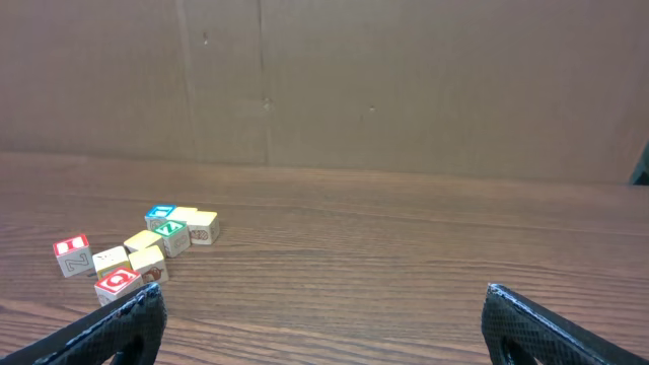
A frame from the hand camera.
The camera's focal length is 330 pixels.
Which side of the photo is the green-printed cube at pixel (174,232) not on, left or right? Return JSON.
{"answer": "right"}
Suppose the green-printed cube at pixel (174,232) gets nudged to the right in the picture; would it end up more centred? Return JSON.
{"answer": "yes"}
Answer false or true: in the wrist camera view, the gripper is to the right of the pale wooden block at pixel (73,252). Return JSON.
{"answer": "true"}
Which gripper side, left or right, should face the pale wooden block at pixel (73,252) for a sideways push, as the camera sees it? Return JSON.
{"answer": "left"}
